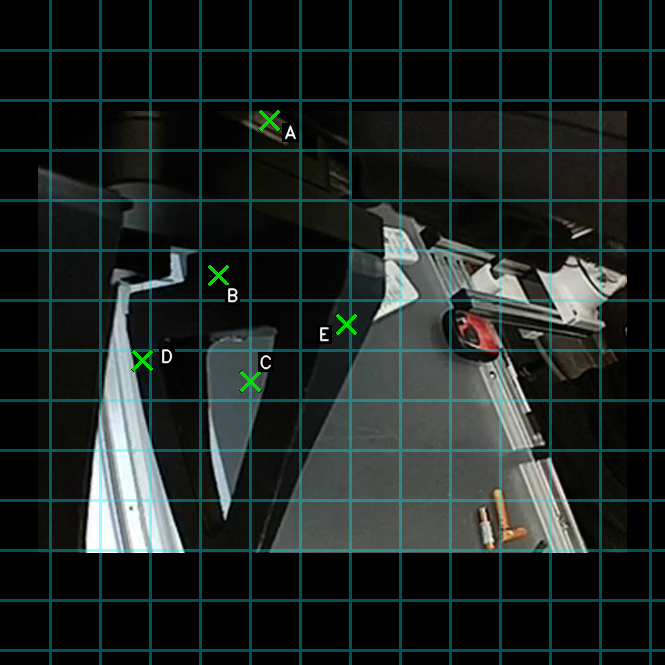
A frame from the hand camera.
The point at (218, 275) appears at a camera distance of 12.1 cm.
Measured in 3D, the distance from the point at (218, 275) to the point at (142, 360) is 3.1 cm.
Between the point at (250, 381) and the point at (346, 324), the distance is 33.6 cm.
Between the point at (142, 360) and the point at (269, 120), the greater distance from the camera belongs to the point at (142, 360).
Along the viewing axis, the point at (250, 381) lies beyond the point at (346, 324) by 32.6 cm.
